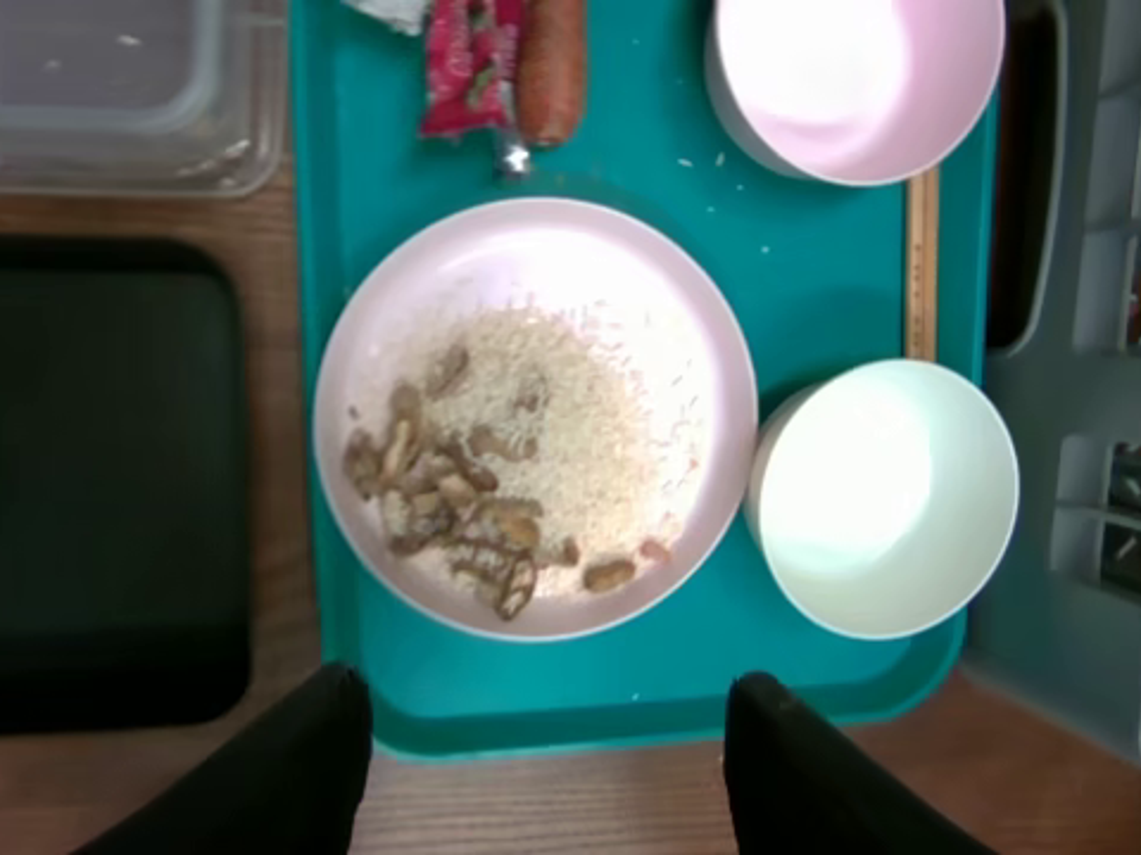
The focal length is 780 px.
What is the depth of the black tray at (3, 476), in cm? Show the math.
Actual size: about 20.6 cm
Edges: (20, 241), (20, 730)
Apparent size = 730 - 241 = 489 px
Distance = focal length * actual size / apparent size = 780 * 20.6 / 489 = 32.9 cm
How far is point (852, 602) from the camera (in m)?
0.35
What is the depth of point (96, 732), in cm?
33.3
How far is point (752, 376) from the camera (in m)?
0.33
